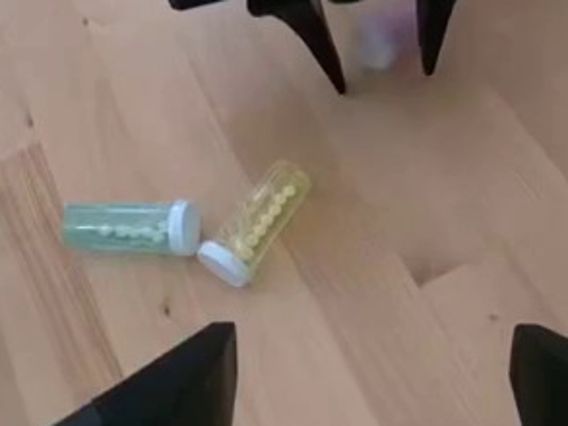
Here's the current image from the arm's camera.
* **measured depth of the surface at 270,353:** 0.29 m
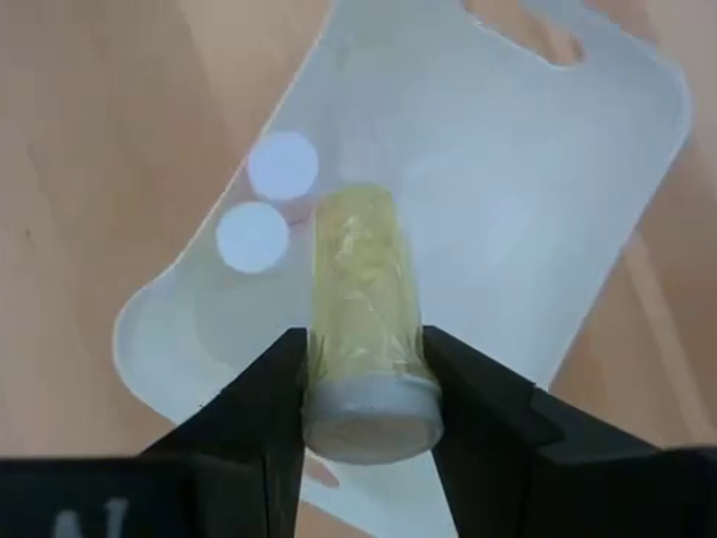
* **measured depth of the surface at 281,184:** 0.18 m
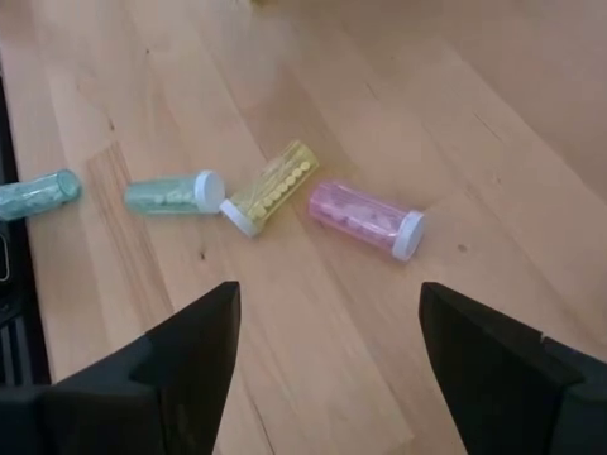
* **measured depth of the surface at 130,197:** 0.27 m
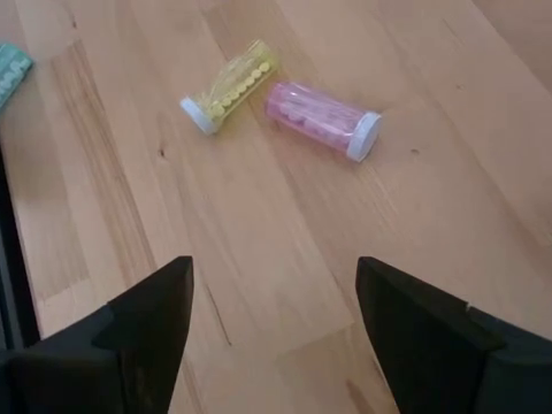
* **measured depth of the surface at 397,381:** 0.09 m
